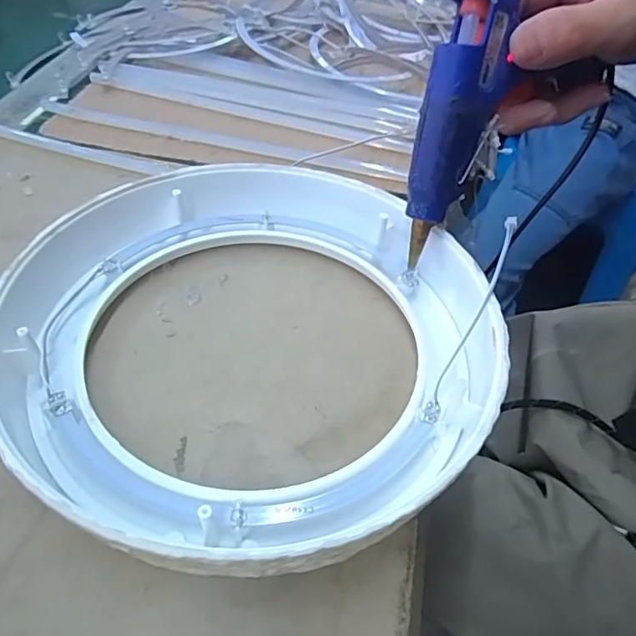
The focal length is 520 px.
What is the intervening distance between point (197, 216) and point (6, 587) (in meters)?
0.197

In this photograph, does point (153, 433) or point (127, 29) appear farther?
point (127, 29)

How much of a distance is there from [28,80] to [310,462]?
0.413 metres

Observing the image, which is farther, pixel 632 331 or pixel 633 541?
pixel 632 331

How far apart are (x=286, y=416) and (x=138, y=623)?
0.097m

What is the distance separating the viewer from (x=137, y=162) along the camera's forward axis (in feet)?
1.176

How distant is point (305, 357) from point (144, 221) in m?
0.114

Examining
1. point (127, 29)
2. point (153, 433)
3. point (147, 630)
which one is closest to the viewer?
point (147, 630)

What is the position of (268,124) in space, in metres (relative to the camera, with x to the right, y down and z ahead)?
(-0.037, -0.142, 0.399)

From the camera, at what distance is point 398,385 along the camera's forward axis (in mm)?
240

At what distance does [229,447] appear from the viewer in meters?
0.214

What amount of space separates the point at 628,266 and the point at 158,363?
3.152 ft

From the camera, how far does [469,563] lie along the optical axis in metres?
0.263

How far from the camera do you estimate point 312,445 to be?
217 mm

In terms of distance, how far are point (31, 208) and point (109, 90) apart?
15.1 centimetres

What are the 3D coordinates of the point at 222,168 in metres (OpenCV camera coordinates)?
(-0.053, -0.082, 0.297)

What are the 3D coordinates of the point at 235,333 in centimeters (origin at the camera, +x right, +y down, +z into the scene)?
(-4.1, 0.9, 26.0)

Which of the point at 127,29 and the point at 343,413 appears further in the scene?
the point at 127,29

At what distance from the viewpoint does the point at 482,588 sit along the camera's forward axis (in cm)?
26.1

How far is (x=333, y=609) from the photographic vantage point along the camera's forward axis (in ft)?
0.572

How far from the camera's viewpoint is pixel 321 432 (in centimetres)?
22.2

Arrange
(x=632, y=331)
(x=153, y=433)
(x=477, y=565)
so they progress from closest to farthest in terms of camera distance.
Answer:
(x=153, y=433) → (x=477, y=565) → (x=632, y=331)

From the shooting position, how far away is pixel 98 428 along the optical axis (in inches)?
8.04
